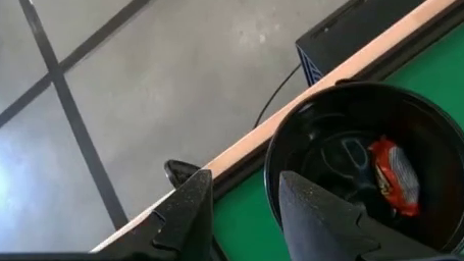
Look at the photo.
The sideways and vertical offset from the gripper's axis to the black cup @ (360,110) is 0.12 m right and 0.03 m down.
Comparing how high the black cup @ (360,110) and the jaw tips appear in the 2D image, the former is higher.
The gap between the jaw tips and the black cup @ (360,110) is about 0.23 m.
